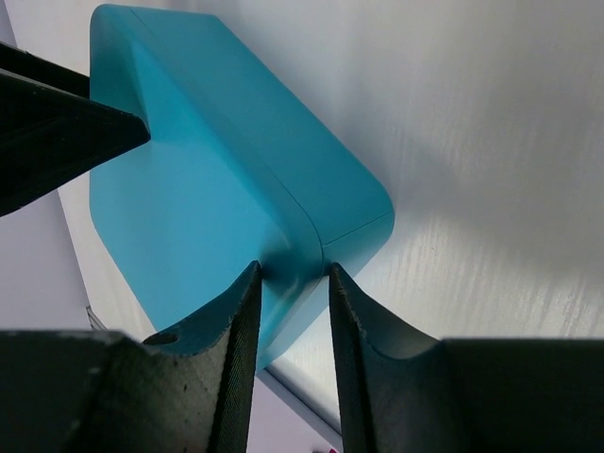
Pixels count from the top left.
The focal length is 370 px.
By how much, and which way, is the teal box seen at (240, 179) off to the side of the gripper?
a: 22 millimetres left
b: 22 millimetres right
a: 22 millimetres left

Project the fingertip-to-teal box vector onto the approach axis: how long is it? Measure in mm.
23 millimetres

